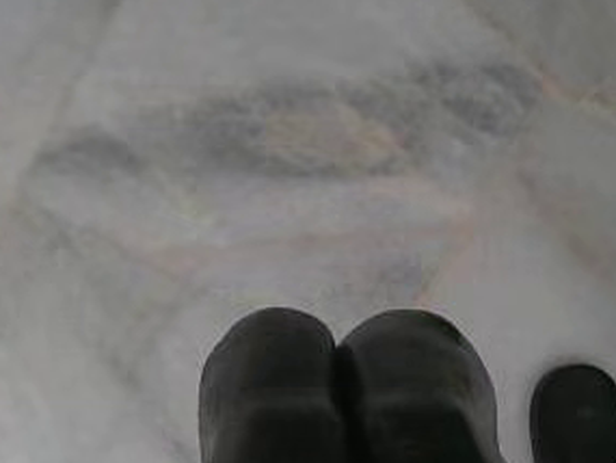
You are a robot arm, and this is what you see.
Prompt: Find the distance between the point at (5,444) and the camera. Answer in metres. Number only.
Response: 0.672

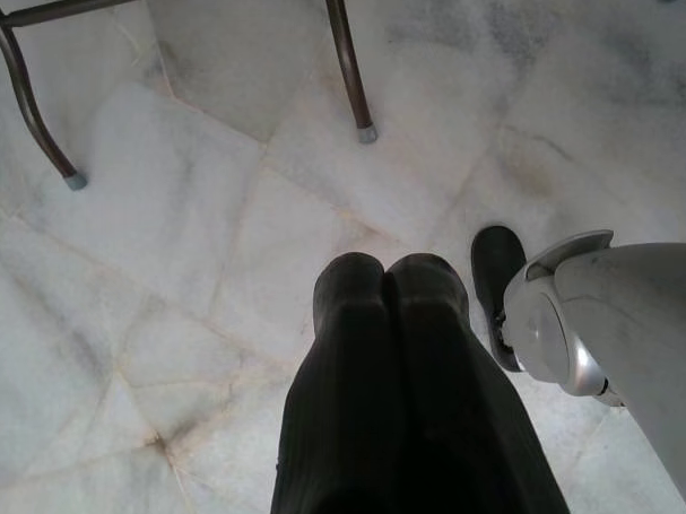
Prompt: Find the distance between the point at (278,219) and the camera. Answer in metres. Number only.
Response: 0.672

